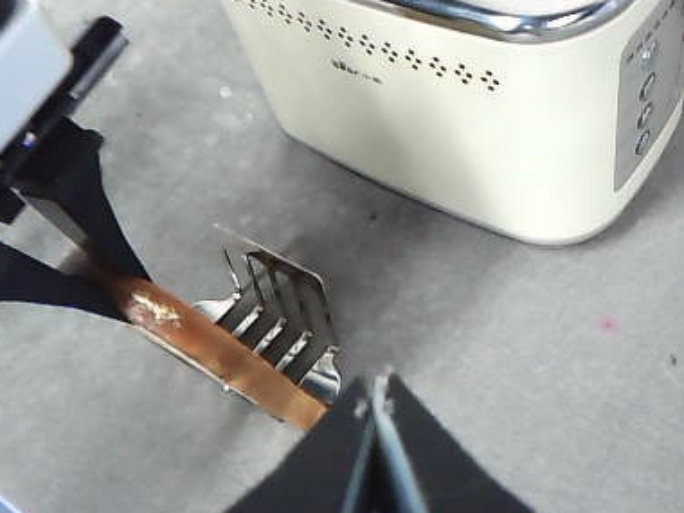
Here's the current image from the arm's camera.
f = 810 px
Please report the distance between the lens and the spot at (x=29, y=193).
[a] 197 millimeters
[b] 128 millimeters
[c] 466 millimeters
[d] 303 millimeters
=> [d] 303 millimeters
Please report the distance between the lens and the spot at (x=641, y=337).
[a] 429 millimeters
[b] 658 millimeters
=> [a] 429 millimeters
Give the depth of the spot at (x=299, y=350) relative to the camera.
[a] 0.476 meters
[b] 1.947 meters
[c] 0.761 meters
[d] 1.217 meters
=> [a] 0.476 meters
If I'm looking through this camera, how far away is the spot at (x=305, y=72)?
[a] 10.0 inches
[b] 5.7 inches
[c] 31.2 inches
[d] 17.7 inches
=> [d] 17.7 inches
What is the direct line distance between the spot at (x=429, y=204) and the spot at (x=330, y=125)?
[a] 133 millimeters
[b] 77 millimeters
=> [b] 77 millimeters
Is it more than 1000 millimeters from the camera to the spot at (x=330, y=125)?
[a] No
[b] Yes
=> [a] No
